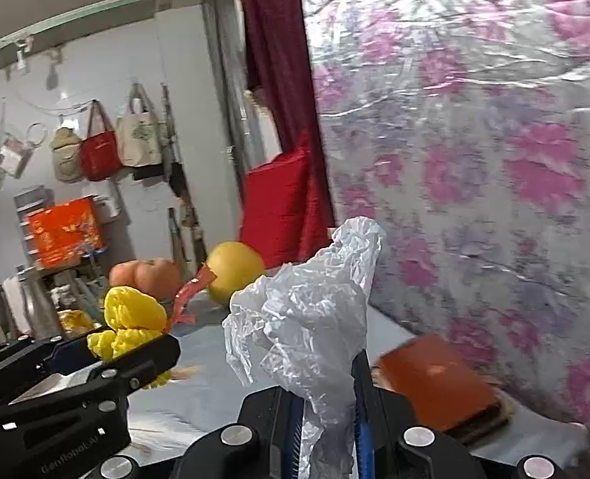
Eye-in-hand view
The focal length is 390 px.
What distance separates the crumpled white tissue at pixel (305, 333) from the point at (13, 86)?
Approximately 121.9 inches
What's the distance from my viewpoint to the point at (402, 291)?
Approximately 30.5 inches
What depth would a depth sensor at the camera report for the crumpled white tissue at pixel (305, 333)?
Approximately 4.3 inches
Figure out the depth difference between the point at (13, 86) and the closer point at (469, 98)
Approximately 65.3 inches
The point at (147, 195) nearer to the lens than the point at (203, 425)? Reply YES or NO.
NO
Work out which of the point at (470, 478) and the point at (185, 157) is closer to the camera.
The point at (470, 478)
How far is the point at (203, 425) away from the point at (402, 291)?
Approximately 19.6 inches
